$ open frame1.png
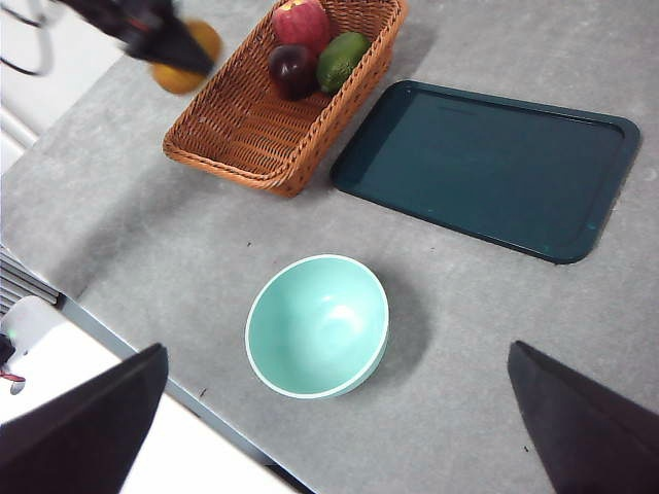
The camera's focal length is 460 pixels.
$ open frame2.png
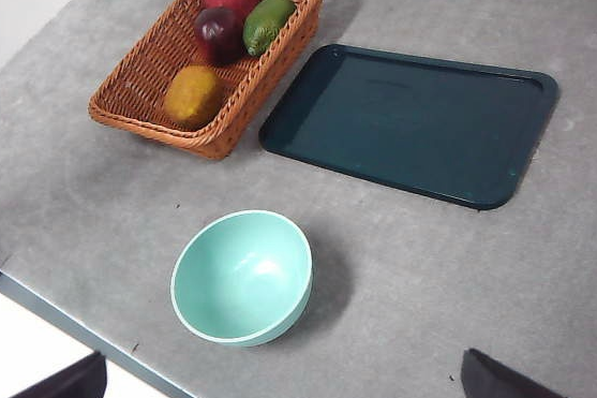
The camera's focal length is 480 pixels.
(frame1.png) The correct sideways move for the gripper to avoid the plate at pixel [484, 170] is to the left.
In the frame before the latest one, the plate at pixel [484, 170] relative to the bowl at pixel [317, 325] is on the right.
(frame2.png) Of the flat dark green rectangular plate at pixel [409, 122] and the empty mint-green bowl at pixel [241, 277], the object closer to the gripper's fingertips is the empty mint-green bowl.
